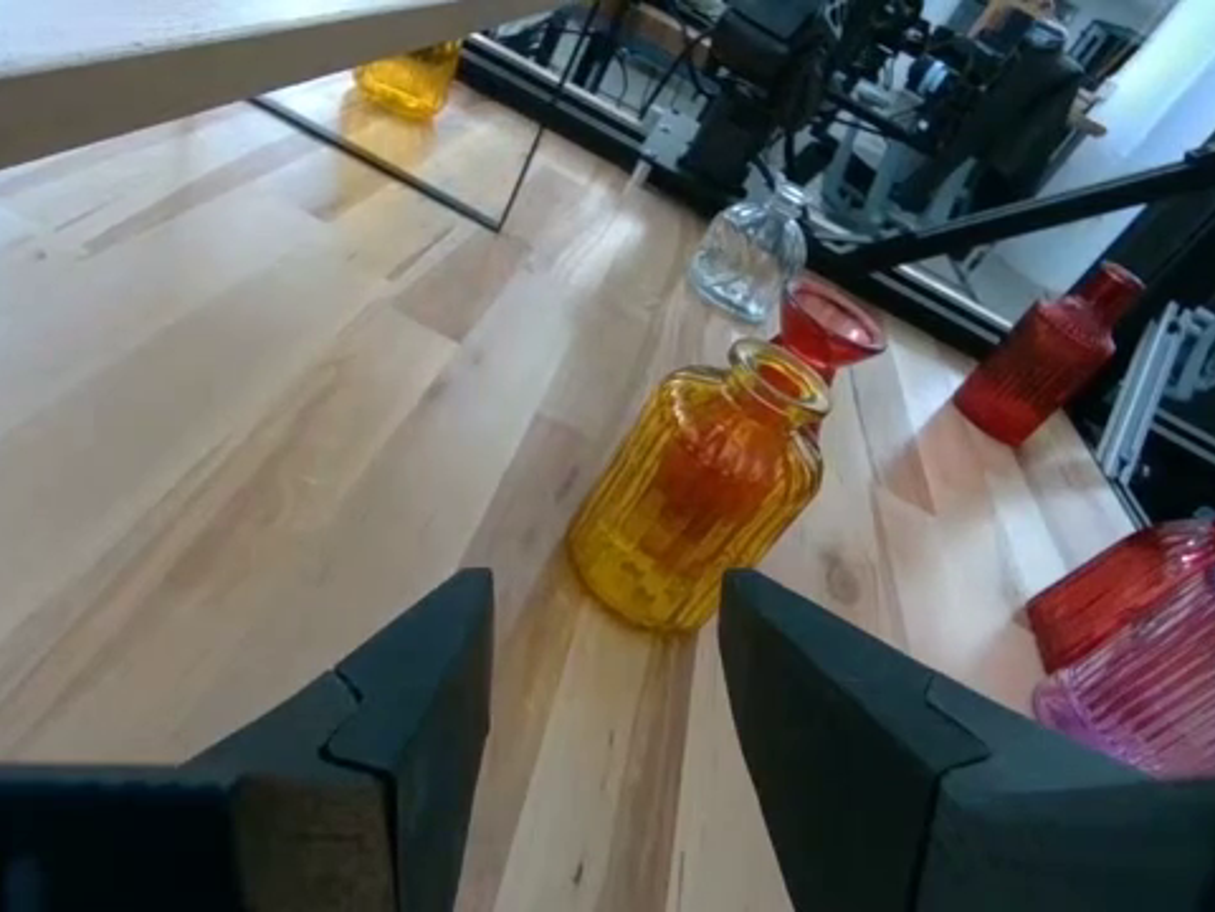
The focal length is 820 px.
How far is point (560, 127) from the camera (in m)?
0.69
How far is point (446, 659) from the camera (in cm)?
7.6
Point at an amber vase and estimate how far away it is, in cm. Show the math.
Location: (710, 482)
Endpoints: (605, 605), (799, 361)
Size in the image = √((799 − 605)² + (605 − 361)²) = 312 px
True size ≈ 10.1 cm
Distance from the camera = focal length × true size ÷ size in the image = 820 × 10.1 ÷ 312 = 26.5 cm
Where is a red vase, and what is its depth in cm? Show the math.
Location: (1054, 353)
Endpoints: (1023, 319), (1085, 382)
Size in the image = √((1085 − 1023)² + (382 − 319)²) = 88 px
True size ≈ 5.7 cm
Distance from the camera = focal length × true size ÷ size in the image = 820 × 5.7 ÷ 88 = 53.1 cm
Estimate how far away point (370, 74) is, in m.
0.55
